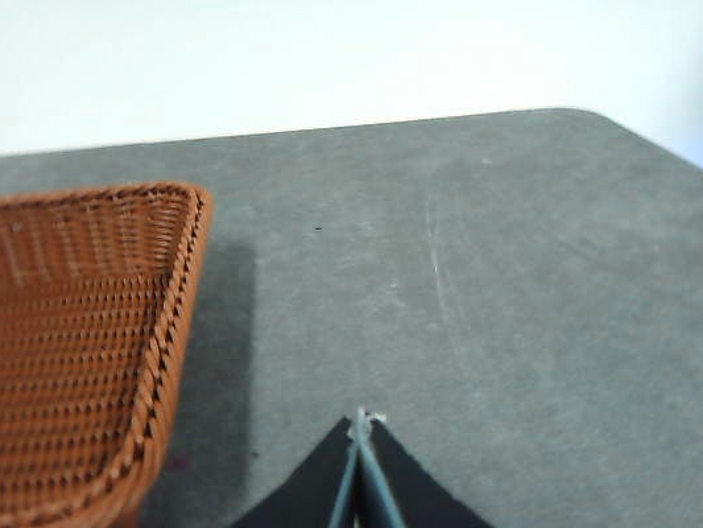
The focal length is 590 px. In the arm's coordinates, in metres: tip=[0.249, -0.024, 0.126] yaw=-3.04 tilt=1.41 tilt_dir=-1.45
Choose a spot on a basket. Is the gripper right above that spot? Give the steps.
Basket: pixel (53, 358)
Spot straight below the gripper: below the image
Gap right in the image ≈ -0.183 m
Gap up in the image ≈ 0.178 m
Image right, in the arm's axes = (cos(yaw), sin(yaw)) = (cos(-3.04), sin(-3.04)) = (-0.995, -0.101)
Image up, in the arm's axes = (-sin(yaw), cos(yaw)) = (0.101, -0.995)
Move = gap right × image right + gap up × image up = -0.183 × (-0.995, -0.101) + 0.178 × (0.101, -0.995) = (0.200, -0.159) m
Goal = tip + move = (0.249, -0.024) + (0.200, -0.159) = (0.449, -0.183) m
Distance to move = √(0.200² + (-0.159)²) = 0.256 m
Lined up (within 0.02 m)? 0.256 ≥ 0.02, so no
